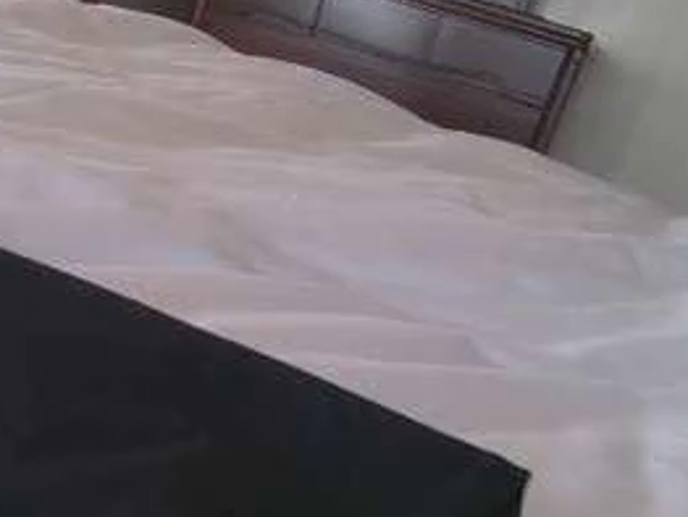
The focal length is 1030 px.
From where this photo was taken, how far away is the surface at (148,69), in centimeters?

It's 95.3 cm away.

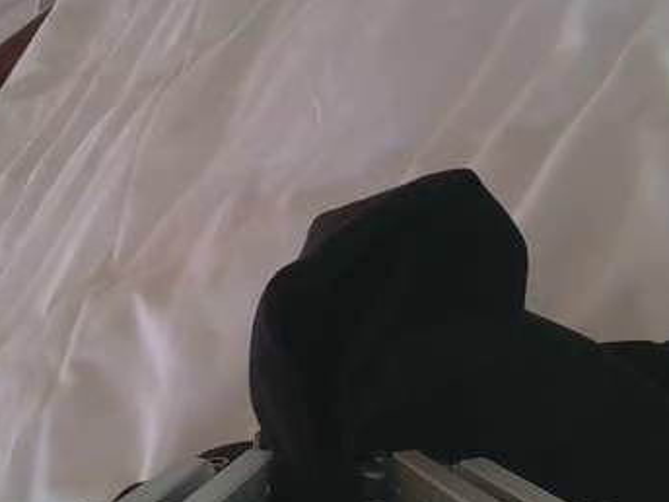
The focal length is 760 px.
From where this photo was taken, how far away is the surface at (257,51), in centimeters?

It's 63.4 cm away.

